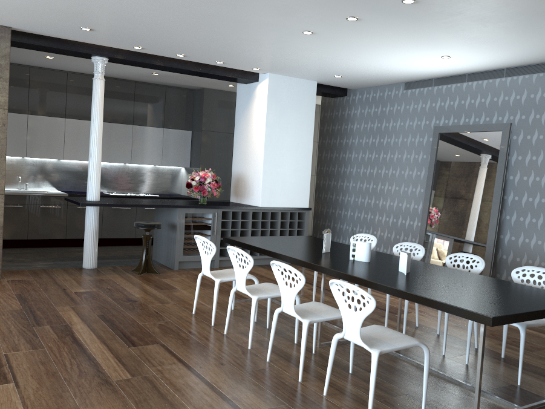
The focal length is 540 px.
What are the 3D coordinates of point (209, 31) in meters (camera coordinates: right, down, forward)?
(-0.70, -1.92, 5.90)

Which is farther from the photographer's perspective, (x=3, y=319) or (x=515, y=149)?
(x=515, y=149)

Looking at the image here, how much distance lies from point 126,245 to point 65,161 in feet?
6.17

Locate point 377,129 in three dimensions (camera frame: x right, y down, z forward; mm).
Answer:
(1714, -1229, 8766)

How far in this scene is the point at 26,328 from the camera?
463 cm

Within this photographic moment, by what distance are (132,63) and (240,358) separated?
16.1 ft

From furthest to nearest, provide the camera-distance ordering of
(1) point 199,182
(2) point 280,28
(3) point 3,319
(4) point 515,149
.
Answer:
(1) point 199,182 → (4) point 515,149 → (2) point 280,28 → (3) point 3,319

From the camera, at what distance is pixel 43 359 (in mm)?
3958

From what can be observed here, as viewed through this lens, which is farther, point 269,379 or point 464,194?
point 464,194

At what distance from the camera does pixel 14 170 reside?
913cm

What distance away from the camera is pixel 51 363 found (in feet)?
12.8

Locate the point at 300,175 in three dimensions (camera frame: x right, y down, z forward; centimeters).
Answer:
(46, -48, 868)

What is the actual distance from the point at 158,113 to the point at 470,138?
563cm

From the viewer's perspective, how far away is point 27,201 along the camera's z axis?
8570 mm

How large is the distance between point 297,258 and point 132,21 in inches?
121

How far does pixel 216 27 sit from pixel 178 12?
583mm

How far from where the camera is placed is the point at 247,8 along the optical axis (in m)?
4.98

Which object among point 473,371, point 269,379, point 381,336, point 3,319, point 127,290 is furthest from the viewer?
point 127,290

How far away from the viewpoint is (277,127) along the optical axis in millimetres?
8358

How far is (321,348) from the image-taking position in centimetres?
467

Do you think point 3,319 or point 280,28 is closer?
point 3,319

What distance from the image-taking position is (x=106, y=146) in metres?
9.58

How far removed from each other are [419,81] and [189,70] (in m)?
3.43
